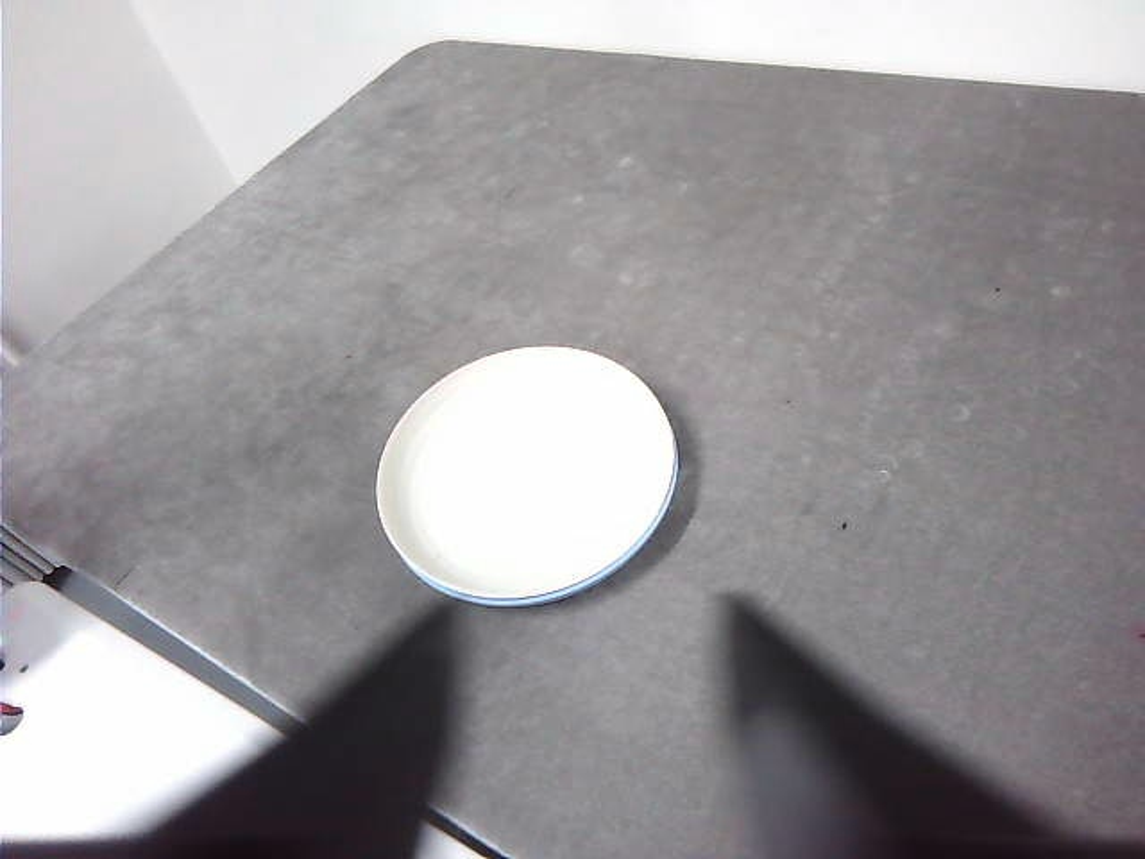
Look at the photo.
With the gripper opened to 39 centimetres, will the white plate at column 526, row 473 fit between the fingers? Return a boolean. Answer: true
